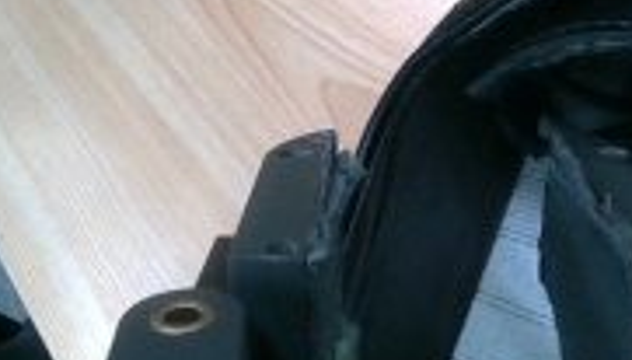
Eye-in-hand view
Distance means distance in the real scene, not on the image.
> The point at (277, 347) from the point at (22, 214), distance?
Close to 23.6 cm.
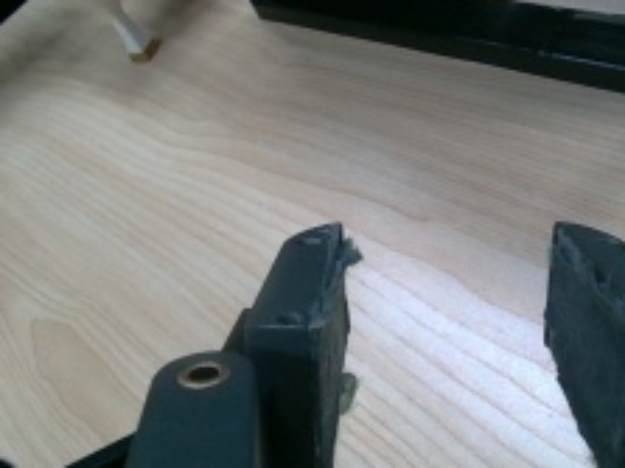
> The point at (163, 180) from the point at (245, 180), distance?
Close to 5.3 cm.
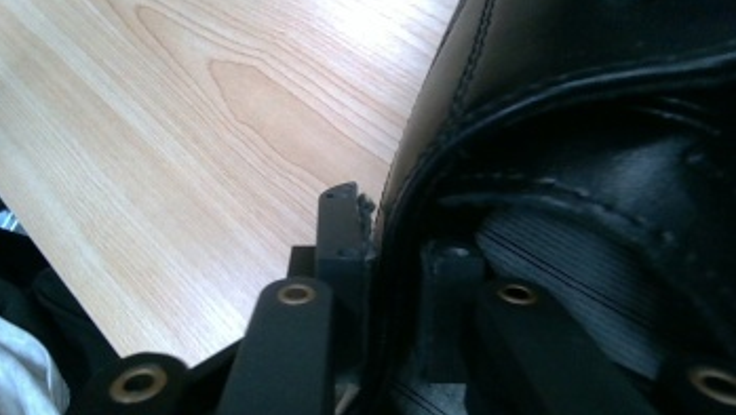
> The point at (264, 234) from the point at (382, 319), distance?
Close to 10.5 cm.
